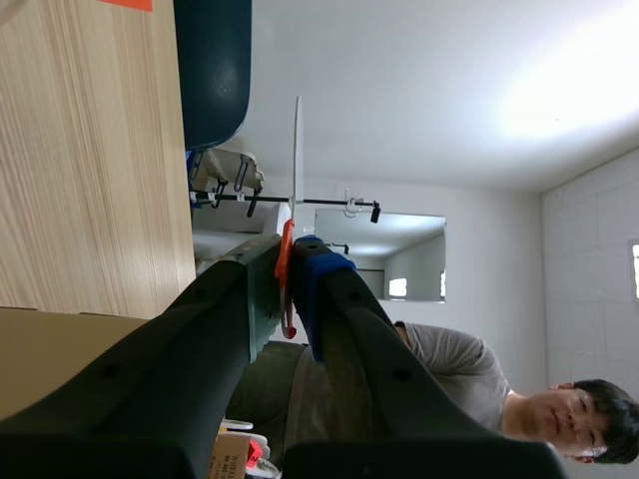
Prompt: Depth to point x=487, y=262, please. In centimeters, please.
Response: 260.2 cm or so.

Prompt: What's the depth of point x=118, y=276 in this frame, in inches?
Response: 13.9 in.

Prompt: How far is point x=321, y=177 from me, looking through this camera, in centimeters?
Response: Looks like 264.7 cm.

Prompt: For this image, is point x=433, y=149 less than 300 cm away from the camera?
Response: Yes.

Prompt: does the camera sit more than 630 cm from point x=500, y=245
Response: No.

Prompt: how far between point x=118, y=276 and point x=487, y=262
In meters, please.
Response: Straight line: 2.589 m.

